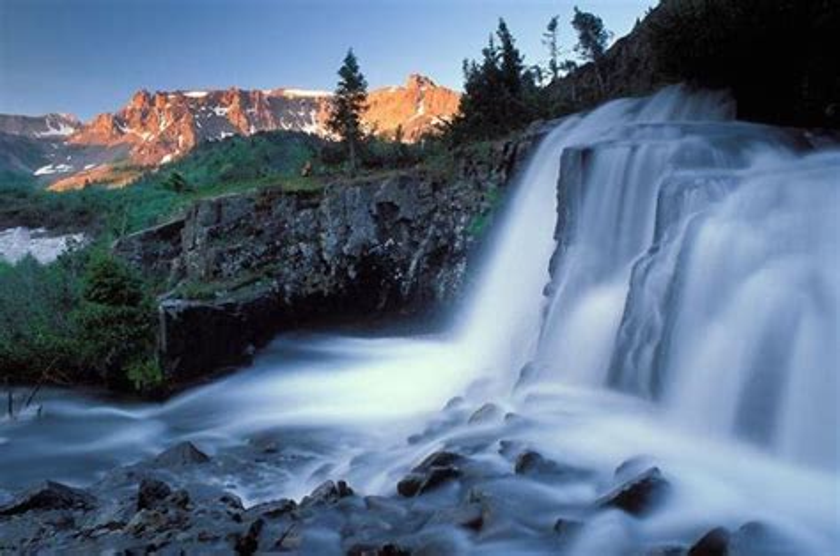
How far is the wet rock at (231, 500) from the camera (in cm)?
786.7
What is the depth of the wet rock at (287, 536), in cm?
632.8
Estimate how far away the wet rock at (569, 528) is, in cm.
622.7
